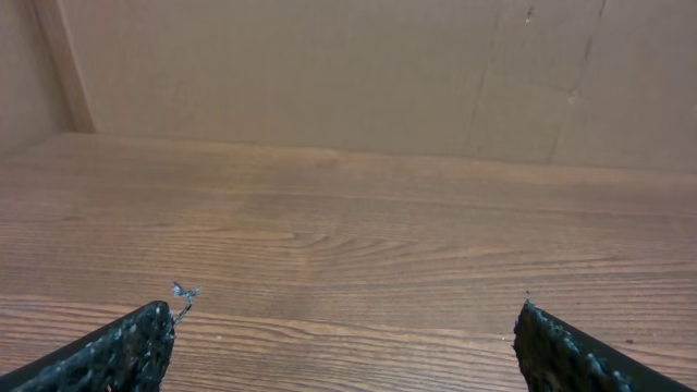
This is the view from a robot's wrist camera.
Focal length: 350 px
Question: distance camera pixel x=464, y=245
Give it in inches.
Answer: 15.8

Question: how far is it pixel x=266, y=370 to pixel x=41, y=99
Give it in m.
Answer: 0.657

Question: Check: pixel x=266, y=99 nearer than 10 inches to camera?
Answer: No.

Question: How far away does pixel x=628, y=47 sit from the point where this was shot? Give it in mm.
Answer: 519

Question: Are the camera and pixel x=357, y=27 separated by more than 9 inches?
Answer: Yes.

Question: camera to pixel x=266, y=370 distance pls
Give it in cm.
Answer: 25.9

